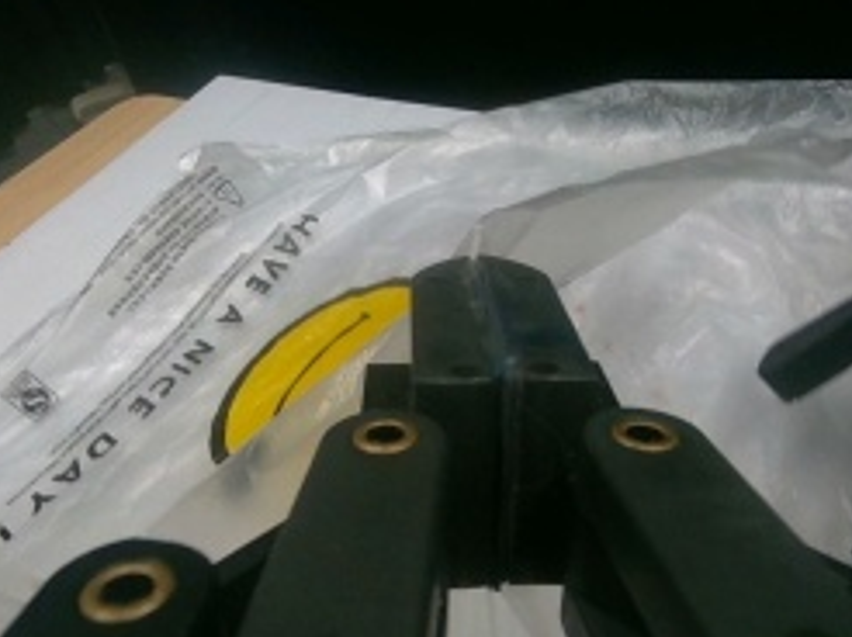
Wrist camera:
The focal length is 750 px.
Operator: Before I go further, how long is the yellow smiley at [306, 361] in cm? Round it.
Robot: around 11 centimetres
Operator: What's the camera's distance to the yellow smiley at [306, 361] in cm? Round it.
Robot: 32 centimetres from the camera.
